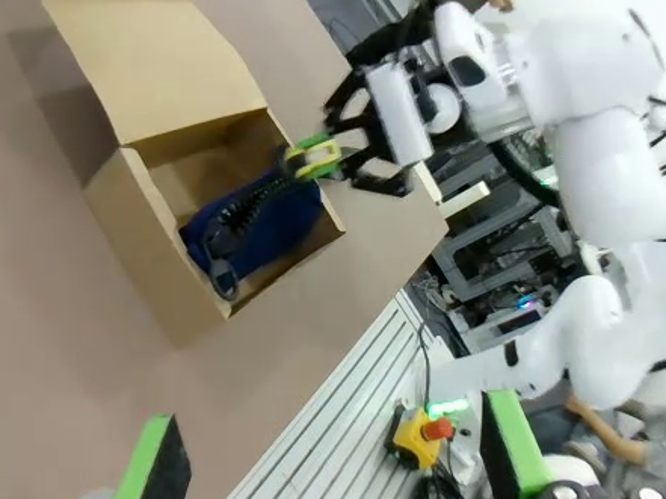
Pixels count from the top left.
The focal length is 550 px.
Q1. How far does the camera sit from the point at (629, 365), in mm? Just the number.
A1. 787

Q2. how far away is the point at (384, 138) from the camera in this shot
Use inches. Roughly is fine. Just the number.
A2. 20

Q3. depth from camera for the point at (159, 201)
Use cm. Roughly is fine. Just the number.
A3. 46

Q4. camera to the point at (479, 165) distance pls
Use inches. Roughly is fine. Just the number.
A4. 103

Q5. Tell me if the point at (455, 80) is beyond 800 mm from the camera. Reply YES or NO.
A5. NO.

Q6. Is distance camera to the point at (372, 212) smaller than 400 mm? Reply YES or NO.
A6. NO.

